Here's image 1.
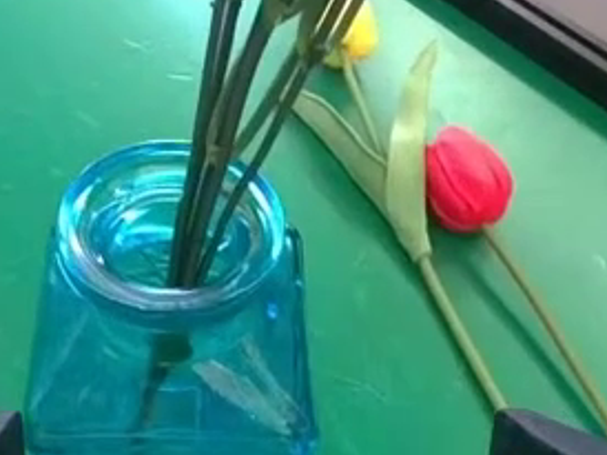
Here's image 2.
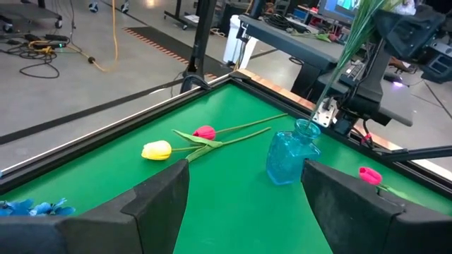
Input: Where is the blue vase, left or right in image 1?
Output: left
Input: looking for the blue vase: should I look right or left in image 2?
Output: right
